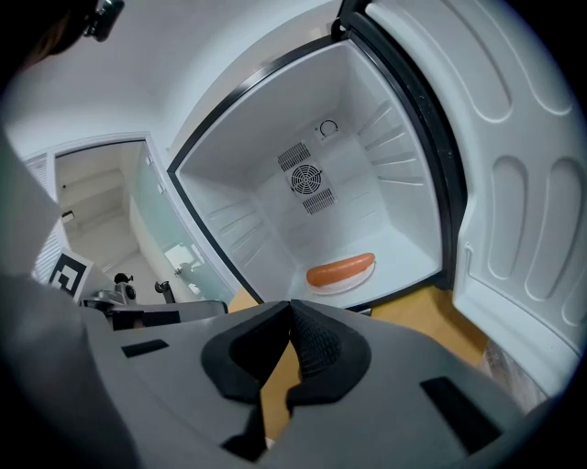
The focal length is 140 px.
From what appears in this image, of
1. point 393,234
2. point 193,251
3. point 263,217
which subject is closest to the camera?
point 393,234

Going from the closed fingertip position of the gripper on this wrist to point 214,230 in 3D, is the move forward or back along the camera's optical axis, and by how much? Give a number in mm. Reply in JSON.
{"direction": "forward", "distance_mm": 143}

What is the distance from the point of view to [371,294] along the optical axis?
0.24 meters

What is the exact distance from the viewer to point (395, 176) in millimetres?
223

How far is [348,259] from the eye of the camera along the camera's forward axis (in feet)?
1.01

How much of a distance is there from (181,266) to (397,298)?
6.100 feet

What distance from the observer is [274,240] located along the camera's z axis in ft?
1.41

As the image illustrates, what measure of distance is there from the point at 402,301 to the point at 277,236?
381mm

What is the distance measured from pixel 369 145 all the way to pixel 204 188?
37.7cm

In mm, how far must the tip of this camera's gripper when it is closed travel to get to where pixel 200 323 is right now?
65

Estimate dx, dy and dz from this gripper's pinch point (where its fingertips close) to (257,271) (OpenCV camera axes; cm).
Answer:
(-7.6, 3.7, 20.1)

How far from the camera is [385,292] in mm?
224

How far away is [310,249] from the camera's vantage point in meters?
0.45

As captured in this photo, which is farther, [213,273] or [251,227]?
[213,273]

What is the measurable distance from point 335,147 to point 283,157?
14.2cm

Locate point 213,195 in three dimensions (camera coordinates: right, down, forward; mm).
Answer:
(-176, -82, 276)

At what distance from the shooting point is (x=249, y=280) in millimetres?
279

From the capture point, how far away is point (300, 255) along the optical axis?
0.47 m

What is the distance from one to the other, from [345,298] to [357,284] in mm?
40

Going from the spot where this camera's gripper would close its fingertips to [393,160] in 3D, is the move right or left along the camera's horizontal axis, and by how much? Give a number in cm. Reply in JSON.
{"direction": "right", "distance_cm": 18.9}

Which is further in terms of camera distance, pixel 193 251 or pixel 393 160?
pixel 193 251

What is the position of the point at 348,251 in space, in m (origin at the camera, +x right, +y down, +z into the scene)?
(0.169, 0.057, 0.398)

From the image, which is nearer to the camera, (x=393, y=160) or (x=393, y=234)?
(x=393, y=160)

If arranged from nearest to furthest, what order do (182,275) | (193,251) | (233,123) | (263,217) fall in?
1. (233,123)
2. (263,217)
3. (193,251)
4. (182,275)

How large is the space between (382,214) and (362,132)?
23.2 centimetres

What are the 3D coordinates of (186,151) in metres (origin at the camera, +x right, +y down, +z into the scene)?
(-0.188, -0.144, 0.188)

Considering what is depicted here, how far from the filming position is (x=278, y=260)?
0.40m
